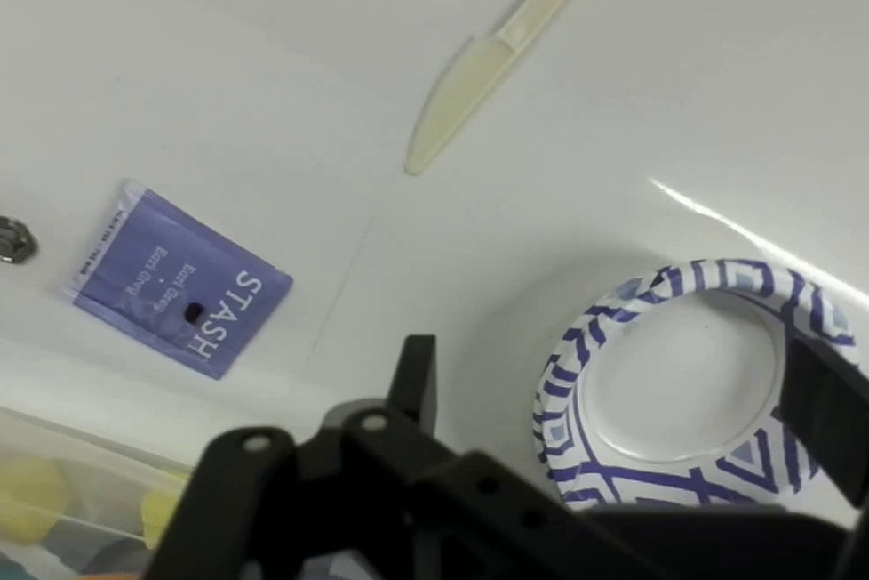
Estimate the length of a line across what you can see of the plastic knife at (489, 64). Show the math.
Physical size ~ 1.8 cm
Edges: (467, 46), (502, 76)
Size in the image = sqrt((502 - 467)**2 + (76 - 46)**2) = 46 px
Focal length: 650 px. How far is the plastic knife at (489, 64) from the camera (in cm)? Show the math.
Distance from the camera = focal length * physical size / size in the image = 650 * 1.8 / 46 = 25.4 cm
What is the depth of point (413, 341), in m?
0.15
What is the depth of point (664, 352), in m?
0.33
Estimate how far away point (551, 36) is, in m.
0.27
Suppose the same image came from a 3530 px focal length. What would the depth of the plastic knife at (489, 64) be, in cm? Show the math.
Distance from the camera = focal length * physical size / size in the image = 3530 * 1.8 / 46 = 138.1 cm
